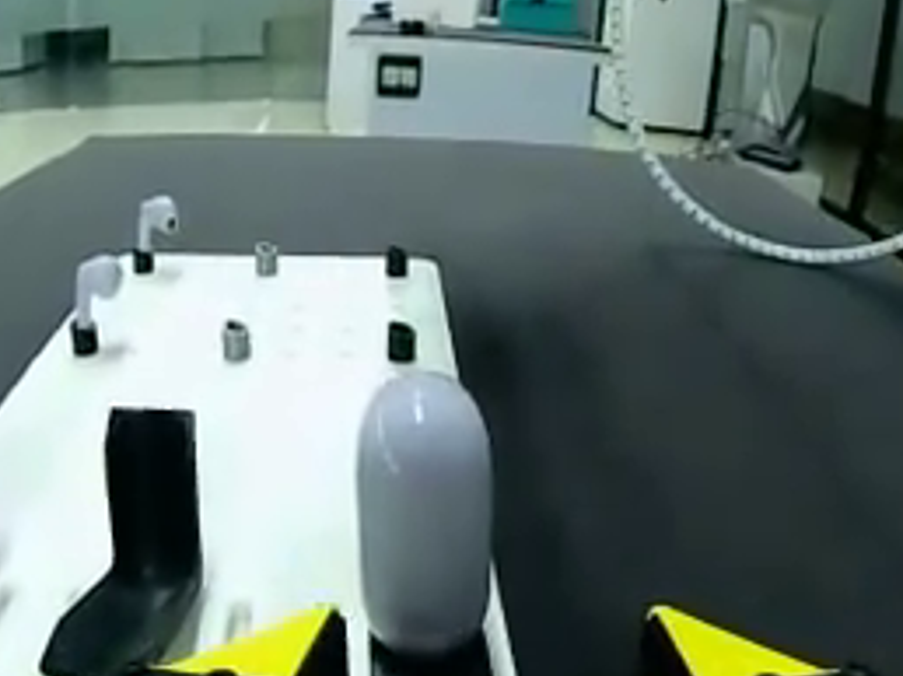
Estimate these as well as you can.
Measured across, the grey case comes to 2.1 centimetres.
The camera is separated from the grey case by 11.1 centimetres.
